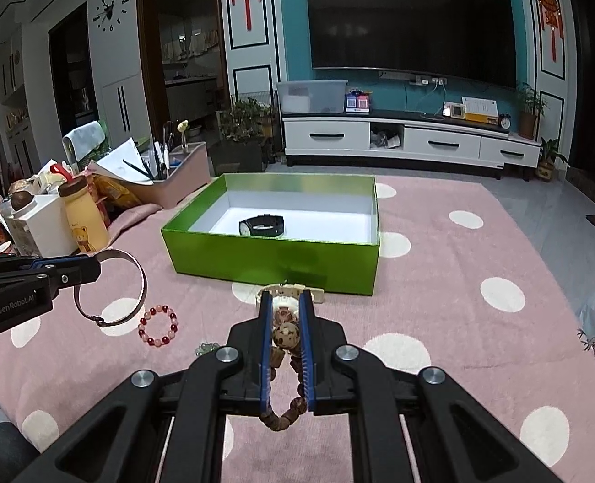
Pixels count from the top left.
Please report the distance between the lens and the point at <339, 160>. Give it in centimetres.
195.4cm.
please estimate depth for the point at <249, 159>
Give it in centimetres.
185.6cm.
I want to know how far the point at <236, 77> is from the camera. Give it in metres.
1.969m.
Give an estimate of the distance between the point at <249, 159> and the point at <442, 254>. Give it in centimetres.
167.8cm.
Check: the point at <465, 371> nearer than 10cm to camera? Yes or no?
No.
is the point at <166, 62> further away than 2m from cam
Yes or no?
Yes.
